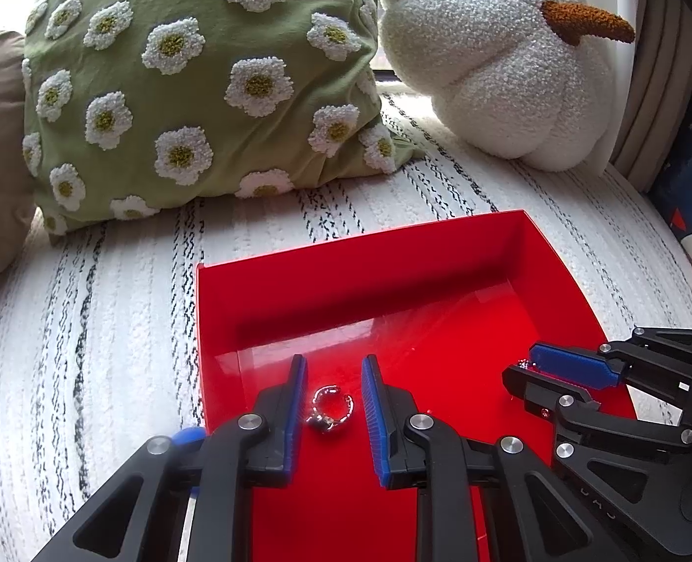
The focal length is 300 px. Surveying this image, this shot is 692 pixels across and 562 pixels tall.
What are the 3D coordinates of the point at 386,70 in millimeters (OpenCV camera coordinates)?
(67, -328, 390)

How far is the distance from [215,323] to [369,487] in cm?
11.5

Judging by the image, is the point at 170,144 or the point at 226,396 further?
the point at 170,144

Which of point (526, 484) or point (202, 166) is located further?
point (202, 166)

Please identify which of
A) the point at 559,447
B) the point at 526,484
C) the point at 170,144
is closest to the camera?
the point at 526,484

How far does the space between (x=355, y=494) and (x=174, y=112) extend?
263 millimetres

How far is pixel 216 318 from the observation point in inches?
5.53

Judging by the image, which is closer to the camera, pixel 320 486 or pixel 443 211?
pixel 320 486

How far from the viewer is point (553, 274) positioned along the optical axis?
0.162 meters

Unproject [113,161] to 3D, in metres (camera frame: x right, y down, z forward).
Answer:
(-0.176, -0.094, 0.169)

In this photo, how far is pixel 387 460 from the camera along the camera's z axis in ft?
0.224

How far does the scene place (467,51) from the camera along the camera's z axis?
210mm

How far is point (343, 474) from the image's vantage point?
13.3cm

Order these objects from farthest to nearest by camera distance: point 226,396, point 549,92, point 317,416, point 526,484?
point 549,92, point 317,416, point 226,396, point 526,484

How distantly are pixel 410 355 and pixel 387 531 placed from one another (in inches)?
4.07

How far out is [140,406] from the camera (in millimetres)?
143

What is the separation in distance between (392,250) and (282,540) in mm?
168

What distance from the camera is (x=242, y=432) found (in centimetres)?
7.0

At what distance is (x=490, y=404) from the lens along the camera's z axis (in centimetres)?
15.6

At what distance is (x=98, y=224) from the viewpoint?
0.227 m

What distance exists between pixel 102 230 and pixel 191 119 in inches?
5.94

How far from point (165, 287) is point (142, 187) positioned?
0.084m

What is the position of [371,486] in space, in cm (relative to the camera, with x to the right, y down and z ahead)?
(1.5, 10.5, 13.0)
